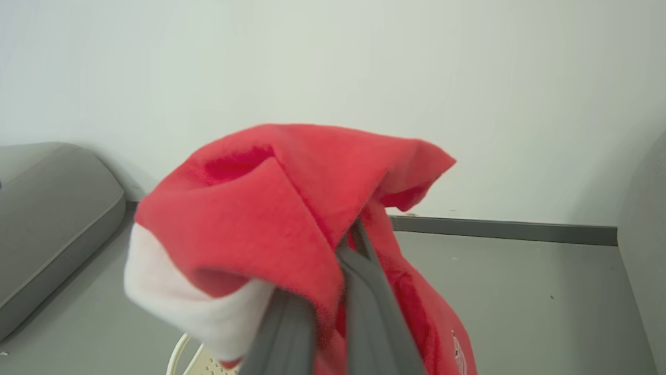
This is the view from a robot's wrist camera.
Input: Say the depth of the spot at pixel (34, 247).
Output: 759 millimeters
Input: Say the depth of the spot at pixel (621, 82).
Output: 409 millimeters
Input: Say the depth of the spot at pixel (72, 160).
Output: 881 millimeters
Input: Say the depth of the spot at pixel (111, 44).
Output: 673 millimeters
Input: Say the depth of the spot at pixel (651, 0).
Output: 350 millimeters
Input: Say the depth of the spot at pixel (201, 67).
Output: 630 millimeters
